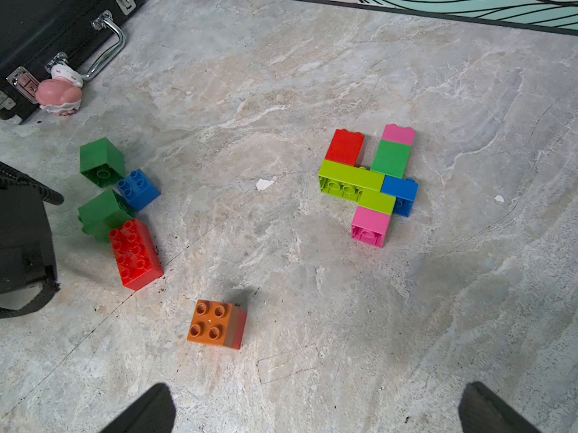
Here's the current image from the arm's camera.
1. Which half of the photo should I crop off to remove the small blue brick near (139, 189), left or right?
left
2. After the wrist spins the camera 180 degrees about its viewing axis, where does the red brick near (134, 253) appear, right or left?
right
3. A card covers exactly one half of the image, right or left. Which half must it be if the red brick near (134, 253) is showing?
right
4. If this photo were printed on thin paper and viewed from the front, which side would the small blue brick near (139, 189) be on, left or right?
left
